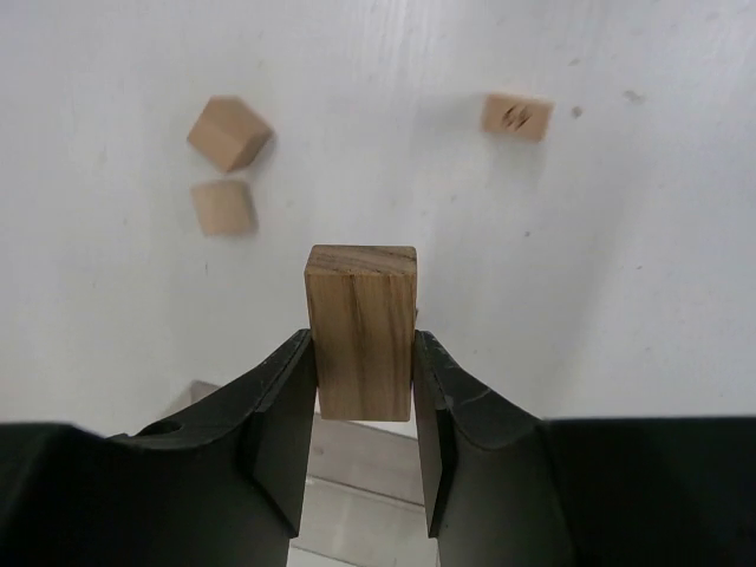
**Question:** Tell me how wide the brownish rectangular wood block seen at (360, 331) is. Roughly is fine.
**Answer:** Looks like 29 millimetres.

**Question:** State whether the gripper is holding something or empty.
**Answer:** Holding something

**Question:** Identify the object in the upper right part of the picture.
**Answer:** It is a small light brown block with some marks on its side.

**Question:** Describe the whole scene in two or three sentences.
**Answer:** Two black gripper fingers hold a rectangular wooden block above a pale, speckled surface. Three more light brown blocks lie on the surface beyond it, two near each other on the left and one on the right. Part of a greyish container-like object is visible below, behind the gripper.

